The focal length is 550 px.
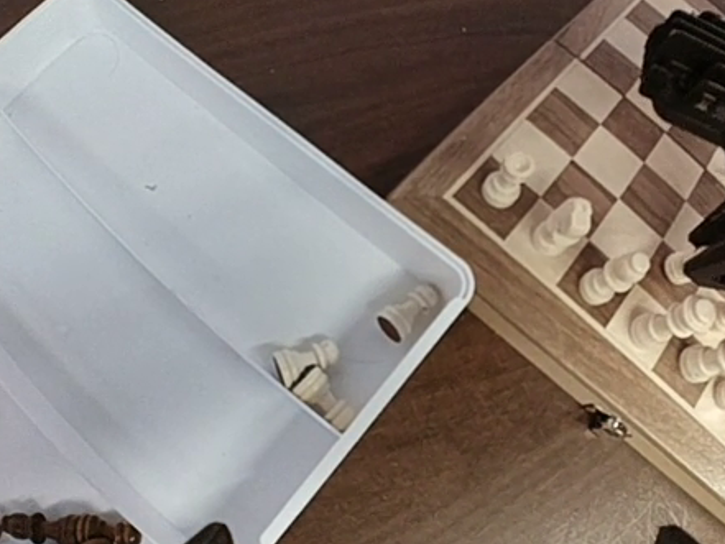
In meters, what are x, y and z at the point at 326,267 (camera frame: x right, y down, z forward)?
(-0.016, -0.002, 0.252)

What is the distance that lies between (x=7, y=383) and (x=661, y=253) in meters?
0.324

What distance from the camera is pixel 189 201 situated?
0.845 ft

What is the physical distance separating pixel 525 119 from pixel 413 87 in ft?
0.215

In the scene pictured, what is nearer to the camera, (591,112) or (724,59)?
(724,59)

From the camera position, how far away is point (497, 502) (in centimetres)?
22.9

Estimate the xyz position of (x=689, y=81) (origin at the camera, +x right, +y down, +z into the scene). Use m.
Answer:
(0.089, -0.054, 0.128)

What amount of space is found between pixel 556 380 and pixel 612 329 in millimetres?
35

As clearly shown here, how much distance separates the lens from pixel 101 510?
0.213 m

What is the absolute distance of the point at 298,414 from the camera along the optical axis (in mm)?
231

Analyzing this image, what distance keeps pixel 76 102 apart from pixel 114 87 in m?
0.023

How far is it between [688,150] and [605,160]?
2.26 inches

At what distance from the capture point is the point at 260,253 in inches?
9.93

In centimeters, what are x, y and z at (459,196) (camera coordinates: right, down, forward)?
(4.3, -3.4, 24.4)

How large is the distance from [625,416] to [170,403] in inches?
7.93

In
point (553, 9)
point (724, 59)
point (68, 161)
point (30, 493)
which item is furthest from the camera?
point (553, 9)

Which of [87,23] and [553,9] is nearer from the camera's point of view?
[87,23]

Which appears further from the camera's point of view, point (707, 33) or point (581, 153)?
point (581, 153)

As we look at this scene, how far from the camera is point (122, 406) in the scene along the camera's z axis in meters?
0.228

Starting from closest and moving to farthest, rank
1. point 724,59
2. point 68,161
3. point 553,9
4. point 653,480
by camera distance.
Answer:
point 724,59
point 653,480
point 68,161
point 553,9

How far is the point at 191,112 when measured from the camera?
0.271m

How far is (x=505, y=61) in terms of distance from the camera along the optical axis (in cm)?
29.9

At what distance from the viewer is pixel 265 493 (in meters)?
0.221
